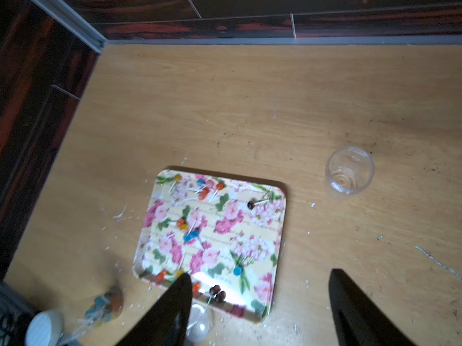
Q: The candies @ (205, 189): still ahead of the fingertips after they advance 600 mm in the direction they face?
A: no
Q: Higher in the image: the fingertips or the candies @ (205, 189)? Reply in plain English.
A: In the image, the candies @ (205, 189) appears higher than the fingertips.
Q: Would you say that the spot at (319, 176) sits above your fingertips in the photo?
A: Yes.
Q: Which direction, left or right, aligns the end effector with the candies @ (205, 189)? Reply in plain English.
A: Compared with the jaws, the candies @ (205, 189) is off to the left.
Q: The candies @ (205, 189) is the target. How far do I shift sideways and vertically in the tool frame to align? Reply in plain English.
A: To line the gripper up with the candies @ (205, 189) in its own frame, it should move 109 mm left and 120 mm down.
